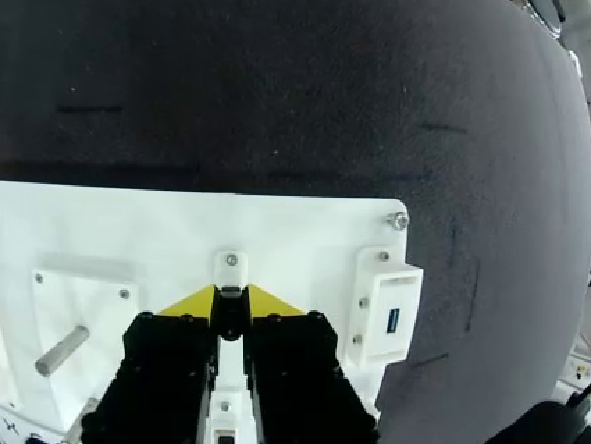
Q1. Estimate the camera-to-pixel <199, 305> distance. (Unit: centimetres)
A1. 9.2

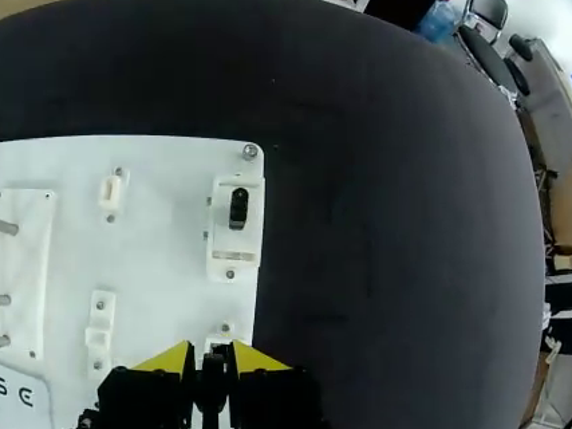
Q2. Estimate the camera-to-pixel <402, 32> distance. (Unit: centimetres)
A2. 29.6

